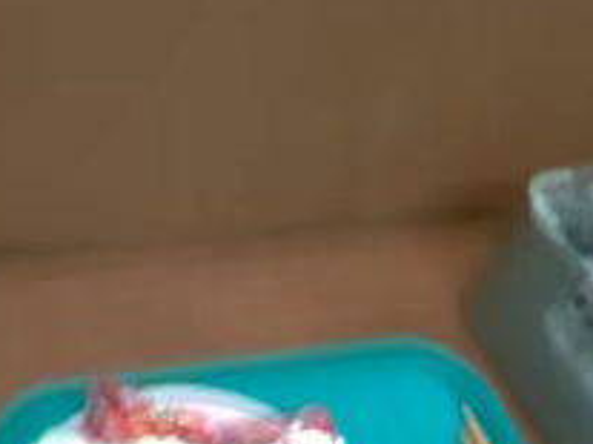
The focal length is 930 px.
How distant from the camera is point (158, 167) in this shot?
0.574 m

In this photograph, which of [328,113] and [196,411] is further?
[328,113]

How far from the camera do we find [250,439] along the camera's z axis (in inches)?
19.26

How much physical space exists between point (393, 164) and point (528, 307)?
0.128 meters

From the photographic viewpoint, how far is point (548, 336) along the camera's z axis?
0.581 metres

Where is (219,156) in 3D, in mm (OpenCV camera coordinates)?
(-50, -41, 583)

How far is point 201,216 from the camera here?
0.617 m

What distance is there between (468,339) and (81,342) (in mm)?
254

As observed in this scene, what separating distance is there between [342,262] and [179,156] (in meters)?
0.152

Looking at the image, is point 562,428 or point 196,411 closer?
point 196,411

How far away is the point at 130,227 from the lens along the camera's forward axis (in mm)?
604

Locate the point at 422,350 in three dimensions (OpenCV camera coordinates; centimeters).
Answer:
(7.5, 8.0, 59.6)

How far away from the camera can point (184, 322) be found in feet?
1.928

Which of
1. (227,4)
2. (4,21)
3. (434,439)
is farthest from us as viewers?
(434,439)

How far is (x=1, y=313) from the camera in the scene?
55.7 cm

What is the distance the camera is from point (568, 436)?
573 mm

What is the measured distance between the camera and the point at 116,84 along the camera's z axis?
518mm

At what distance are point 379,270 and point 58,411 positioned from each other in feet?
0.833

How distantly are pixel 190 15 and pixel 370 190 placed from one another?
0.209 meters

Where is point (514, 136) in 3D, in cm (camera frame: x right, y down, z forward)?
(14.3, -5.8, 66.3)

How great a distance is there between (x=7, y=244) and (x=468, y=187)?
1.068 ft

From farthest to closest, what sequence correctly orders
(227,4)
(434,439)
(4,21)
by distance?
(434,439) → (227,4) → (4,21)

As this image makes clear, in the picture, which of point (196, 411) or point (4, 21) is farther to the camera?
point (196, 411)
